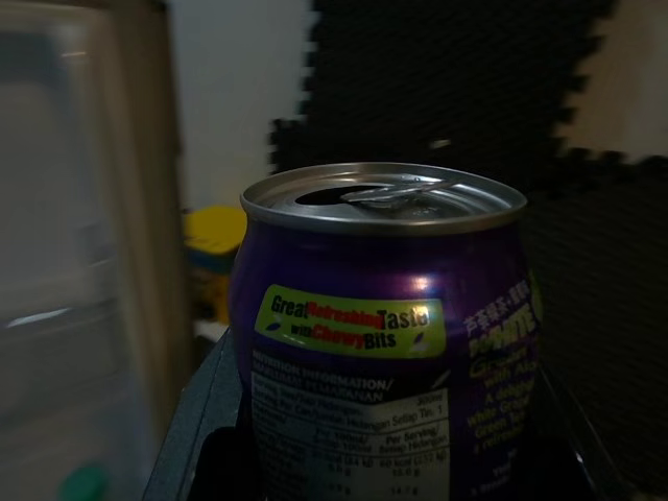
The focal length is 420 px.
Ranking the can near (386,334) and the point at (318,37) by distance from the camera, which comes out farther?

the point at (318,37)

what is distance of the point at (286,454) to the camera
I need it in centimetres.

roughly 6.3 centimetres

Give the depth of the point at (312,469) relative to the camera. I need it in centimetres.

roughly 6.1 centimetres

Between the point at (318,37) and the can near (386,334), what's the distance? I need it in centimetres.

roughly 95.8 centimetres

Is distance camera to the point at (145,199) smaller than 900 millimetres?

yes

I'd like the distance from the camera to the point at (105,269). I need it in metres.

roughly 0.339 metres

